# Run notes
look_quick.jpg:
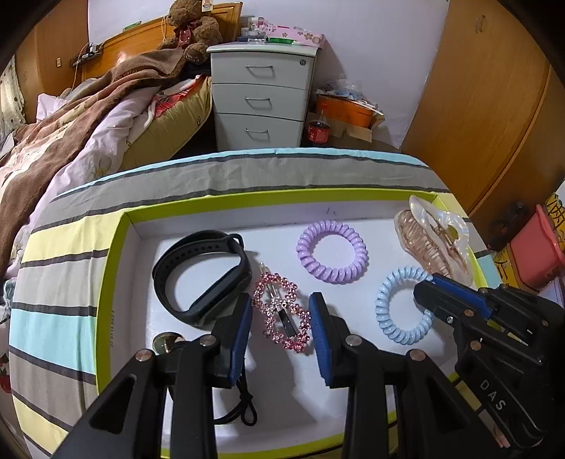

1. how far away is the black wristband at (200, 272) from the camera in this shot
roughly 5.5in
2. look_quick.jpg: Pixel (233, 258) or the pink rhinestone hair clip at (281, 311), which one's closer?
the pink rhinestone hair clip at (281, 311)
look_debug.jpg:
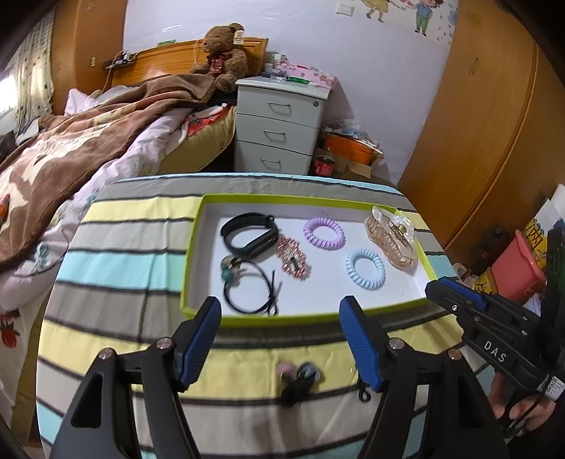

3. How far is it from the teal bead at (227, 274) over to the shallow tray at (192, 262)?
roughly 1.5in
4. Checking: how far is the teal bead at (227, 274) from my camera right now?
roughly 8.0in
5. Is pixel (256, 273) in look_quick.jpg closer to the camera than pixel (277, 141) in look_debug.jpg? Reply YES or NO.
YES
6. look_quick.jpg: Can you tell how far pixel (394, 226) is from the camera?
roughly 7.2in
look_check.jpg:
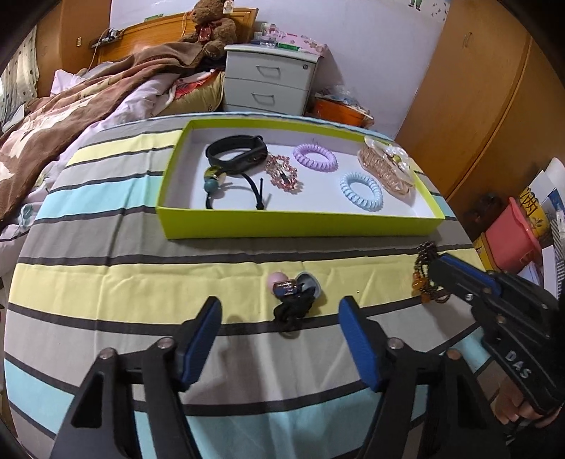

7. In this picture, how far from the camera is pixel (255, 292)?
roughly 5.7in
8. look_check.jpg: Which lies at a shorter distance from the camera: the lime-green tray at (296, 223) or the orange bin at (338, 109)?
the lime-green tray
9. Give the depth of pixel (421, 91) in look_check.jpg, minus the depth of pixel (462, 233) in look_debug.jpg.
9.5in
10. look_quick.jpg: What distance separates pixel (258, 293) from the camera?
roughly 5.2in
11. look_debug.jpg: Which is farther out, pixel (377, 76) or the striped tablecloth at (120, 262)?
pixel (377, 76)
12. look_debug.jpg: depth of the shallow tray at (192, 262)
roughly 7.8in
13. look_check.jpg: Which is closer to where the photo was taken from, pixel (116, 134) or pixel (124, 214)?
pixel (124, 214)
